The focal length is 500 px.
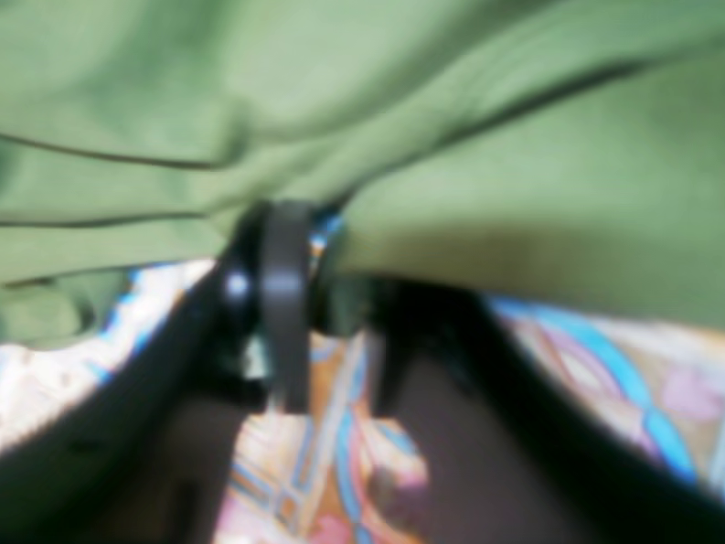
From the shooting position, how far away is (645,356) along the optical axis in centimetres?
12.0

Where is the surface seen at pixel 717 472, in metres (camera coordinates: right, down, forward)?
(0.074, 0.042, 0.110)

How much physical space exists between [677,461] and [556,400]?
6.8cm

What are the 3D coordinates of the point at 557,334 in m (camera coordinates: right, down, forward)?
(0.045, 0.015, 0.121)

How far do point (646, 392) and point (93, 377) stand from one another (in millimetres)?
187

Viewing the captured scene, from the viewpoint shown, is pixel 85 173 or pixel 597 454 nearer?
pixel 597 454

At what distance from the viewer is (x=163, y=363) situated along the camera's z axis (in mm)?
72

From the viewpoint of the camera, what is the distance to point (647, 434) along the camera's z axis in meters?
0.12

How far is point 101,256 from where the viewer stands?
0.17 meters

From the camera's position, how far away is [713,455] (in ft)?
0.36

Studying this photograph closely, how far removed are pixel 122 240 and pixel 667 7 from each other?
16.9cm

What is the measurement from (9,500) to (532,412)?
2.30 inches

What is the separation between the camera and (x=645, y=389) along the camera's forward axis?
4.69 inches

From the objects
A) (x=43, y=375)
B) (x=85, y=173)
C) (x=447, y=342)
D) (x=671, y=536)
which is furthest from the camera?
(x=43, y=375)

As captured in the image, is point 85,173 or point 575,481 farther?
point 85,173

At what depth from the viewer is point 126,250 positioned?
0.17m

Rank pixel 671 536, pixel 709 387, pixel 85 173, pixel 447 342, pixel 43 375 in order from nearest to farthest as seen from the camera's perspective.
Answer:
pixel 671 536 < pixel 447 342 < pixel 709 387 < pixel 85 173 < pixel 43 375

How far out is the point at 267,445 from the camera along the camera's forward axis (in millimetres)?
160

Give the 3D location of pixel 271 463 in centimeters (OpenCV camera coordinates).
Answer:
(-2.9, 6.1, 15.8)

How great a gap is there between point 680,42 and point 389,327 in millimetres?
98

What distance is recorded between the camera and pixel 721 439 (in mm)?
111

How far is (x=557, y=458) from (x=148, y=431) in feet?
0.15

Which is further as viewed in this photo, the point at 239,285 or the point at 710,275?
the point at 710,275
